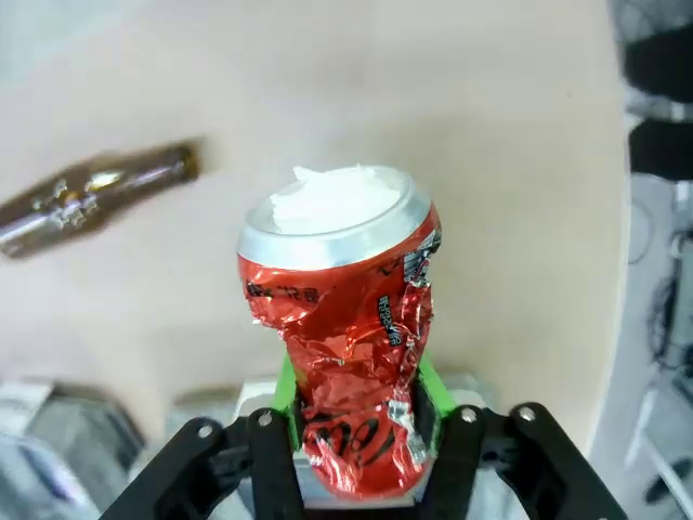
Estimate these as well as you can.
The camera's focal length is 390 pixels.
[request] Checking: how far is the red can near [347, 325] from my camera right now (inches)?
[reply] 4.4 in
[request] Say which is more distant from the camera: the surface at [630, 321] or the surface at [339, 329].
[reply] the surface at [630, 321]
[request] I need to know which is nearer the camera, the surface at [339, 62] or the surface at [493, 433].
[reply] the surface at [493, 433]
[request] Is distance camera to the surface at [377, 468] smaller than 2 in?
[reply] no
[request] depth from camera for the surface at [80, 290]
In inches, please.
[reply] 11.3 in
